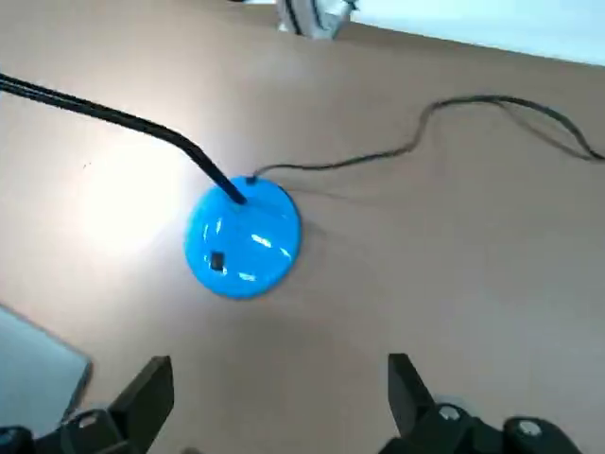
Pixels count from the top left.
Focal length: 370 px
How much further away from here is the point at x=176, y=356 than the point at x=536, y=253?
The point at x=176, y=356 sits 5.0 cm further back.
How far is the point at x=468, y=206 from the point at x=145, y=96?
Around 42.3 cm.
How far does the camera sit from the point at x=315, y=436?
I'd estimate 32.0 cm.
Which is at less depth: the point at x=145, y=96 or the point at x=468, y=206?
Closer: the point at x=468, y=206
Estimate, in the real 3D scene, the distance from the point at x=279, y=58 to the point at x=104, y=57.
Looks like 27.2 cm.
which is deeper the point at x=104, y=57 or the point at x=279, y=58
The point at x=104, y=57, I'd say.
